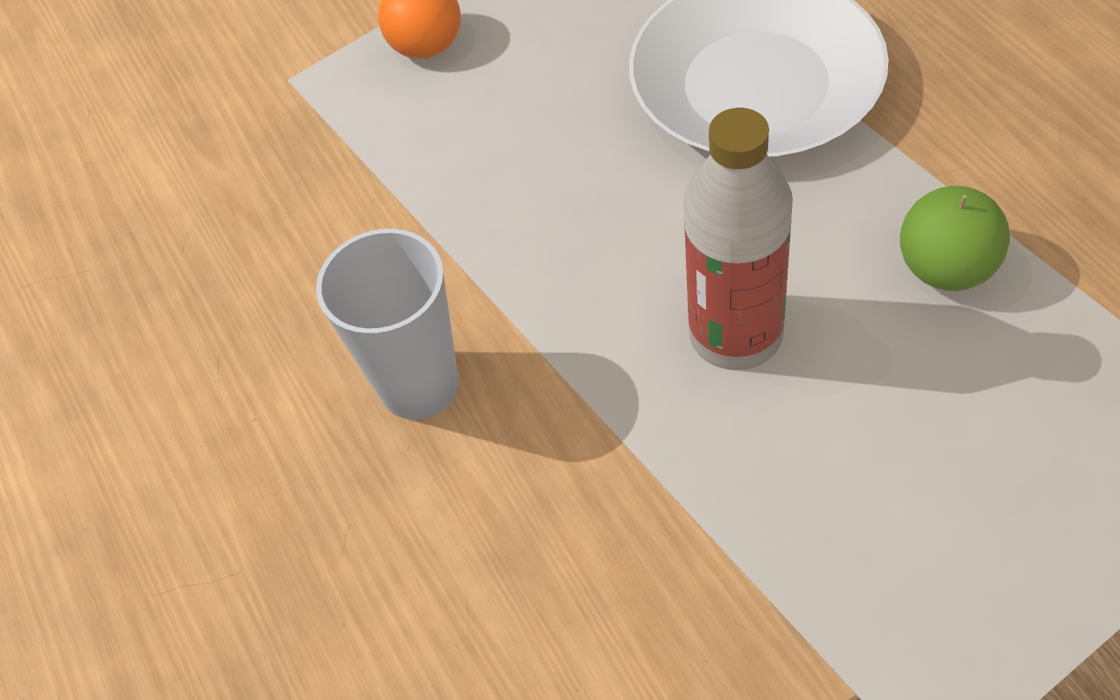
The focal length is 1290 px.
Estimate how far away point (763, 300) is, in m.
0.729
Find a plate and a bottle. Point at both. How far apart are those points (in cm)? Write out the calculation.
Plate: at (759, 67), depth ≈ 91.5 cm
Bottle: at (737, 245), depth ≈ 68.3 cm
Gap across the image ≈ 15.2 cm
Depth gap = 91.5 - 68.3 = 23.2 cm
Straight-line distance = √(gap across the image² + depth gap²) = √(15.2² + 23.2²) = 27.7 cm
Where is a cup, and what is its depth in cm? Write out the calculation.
Position in the image: (388, 296)
Edge pixels: (337, 333), (449, 317)
Apparent span = √((449 - 337)² + (333 - 317)²) = 113 px
Physical span ≈ 6.3 cm
Depth = focal length × physical span / apparent span = 1290 × 6.3 / 113 = 71.9 cm
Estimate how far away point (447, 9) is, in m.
0.926
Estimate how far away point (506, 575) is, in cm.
72.9
